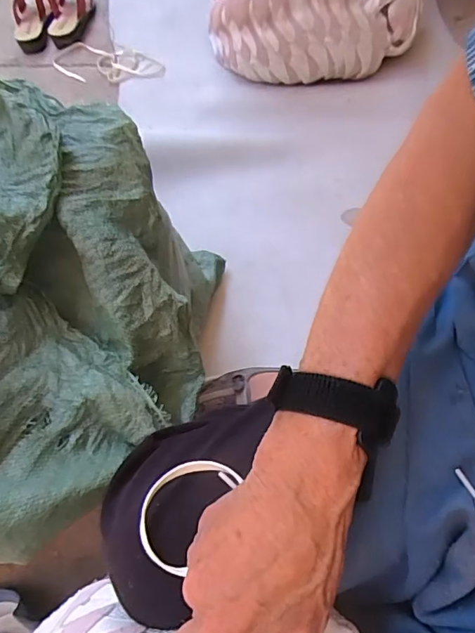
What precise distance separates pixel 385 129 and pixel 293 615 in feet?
3.319

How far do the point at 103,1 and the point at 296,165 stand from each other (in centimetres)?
80.9

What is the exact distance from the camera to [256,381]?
2.246ft

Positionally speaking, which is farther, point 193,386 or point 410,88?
point 410,88

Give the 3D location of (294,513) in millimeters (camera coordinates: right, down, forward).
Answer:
(27, 91, 213)

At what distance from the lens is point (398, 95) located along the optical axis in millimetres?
1069

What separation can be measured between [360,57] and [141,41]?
0.587 m

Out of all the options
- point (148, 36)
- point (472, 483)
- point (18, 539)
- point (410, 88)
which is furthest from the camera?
point (148, 36)

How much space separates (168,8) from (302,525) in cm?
152.0

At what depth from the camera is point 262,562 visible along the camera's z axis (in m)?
0.215

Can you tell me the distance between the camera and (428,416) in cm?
28.7

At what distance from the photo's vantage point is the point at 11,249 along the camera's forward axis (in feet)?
1.560

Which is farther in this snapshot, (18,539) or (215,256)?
(215,256)

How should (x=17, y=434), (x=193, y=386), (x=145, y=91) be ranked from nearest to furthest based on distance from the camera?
(x=17, y=434) < (x=193, y=386) < (x=145, y=91)

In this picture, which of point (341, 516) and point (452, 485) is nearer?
point (341, 516)

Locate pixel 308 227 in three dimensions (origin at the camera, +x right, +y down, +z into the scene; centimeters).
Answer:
(14.2, -17.0, 95.4)

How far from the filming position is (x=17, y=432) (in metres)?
0.458

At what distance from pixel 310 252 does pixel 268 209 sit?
11.9 centimetres

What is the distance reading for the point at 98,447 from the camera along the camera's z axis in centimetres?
49.9

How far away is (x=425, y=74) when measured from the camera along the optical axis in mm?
1119

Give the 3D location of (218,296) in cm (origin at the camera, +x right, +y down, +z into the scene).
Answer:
(-2.9, -3.0, 82.4)

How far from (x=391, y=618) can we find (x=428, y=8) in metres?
1.197

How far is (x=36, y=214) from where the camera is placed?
0.486 metres
